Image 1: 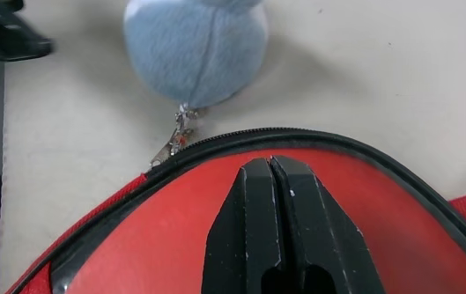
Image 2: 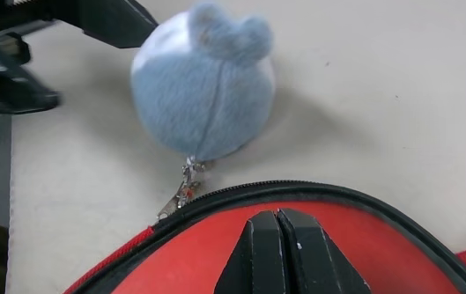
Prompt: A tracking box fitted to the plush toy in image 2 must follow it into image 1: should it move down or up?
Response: Up.

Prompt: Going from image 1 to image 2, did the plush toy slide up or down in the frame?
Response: Down.

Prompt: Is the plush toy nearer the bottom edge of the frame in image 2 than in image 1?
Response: Yes.

